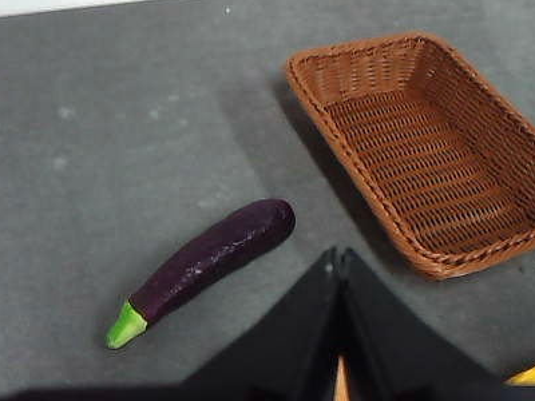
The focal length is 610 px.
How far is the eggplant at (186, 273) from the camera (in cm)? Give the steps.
True size ≈ 15.5 cm
Edges: (116, 319), (290, 206)
Size in pixels = √((290 - 116)² + (319 - 206)²) = 207 px
Distance = focal length × true size / size in pixels = 610 × 15.5 / 207 = 45.7 cm
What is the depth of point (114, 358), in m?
0.423
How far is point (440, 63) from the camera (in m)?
0.664
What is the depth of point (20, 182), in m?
0.528
